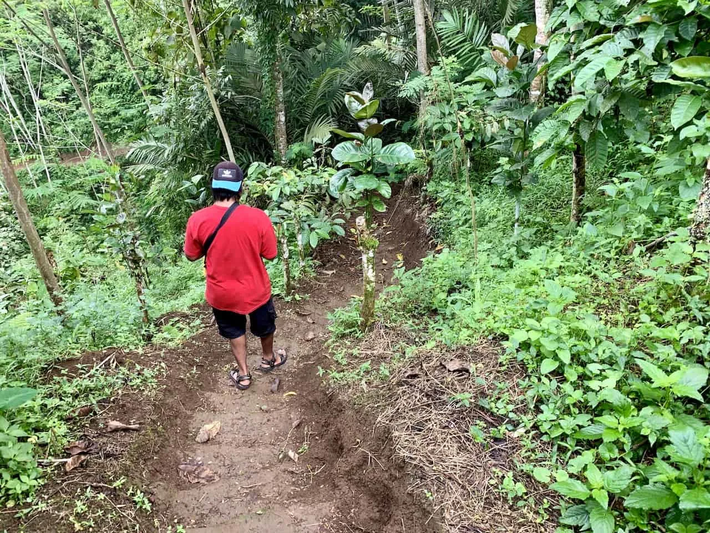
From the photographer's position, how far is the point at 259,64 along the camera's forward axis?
747cm

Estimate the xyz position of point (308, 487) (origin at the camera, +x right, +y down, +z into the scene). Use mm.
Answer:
(-293, 1397, 2668)

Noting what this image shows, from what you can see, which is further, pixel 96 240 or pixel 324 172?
pixel 96 240

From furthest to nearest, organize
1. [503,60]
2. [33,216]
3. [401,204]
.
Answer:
[33,216], [401,204], [503,60]

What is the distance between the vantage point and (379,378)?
3000mm

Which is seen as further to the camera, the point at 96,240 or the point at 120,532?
the point at 96,240

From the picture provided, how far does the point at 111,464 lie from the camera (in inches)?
95.3

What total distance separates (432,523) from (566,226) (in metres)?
2.81

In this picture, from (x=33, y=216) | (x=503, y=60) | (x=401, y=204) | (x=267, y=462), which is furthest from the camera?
(x=33, y=216)

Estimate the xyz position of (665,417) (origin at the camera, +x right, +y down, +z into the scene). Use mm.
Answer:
(1378, 671, 1869)

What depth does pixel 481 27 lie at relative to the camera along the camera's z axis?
22.2 ft

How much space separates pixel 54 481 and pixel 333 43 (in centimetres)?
897

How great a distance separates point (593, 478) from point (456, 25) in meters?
6.78

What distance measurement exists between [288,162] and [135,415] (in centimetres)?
538

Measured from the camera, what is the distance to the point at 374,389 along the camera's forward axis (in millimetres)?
2918

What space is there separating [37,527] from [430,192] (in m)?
5.46

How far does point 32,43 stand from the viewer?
13.9 m

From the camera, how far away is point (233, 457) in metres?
2.94

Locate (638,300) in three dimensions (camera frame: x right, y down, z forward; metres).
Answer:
(1.77, 0.21, 2.63)

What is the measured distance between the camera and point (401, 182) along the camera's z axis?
813 cm

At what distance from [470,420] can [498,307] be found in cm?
88

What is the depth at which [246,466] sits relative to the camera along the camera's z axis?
2875mm

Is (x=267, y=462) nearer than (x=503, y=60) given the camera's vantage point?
Yes
